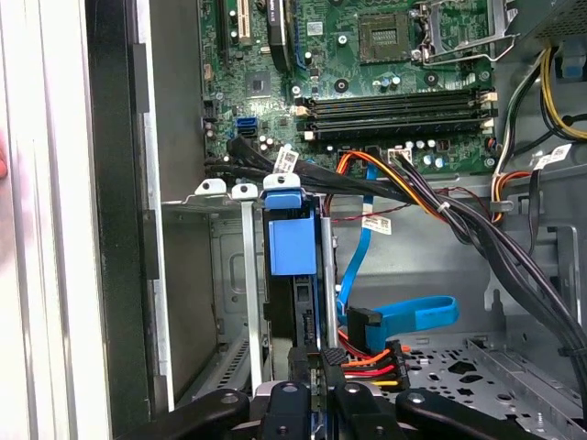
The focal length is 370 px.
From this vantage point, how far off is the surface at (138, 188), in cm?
About 16.3 cm
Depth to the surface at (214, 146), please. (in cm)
About 31.4 cm
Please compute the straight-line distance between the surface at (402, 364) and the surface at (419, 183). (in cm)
About 12.9 cm
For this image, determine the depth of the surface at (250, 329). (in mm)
About 178 mm
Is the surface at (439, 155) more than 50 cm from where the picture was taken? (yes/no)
No
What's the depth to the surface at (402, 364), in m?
About 0.178 m
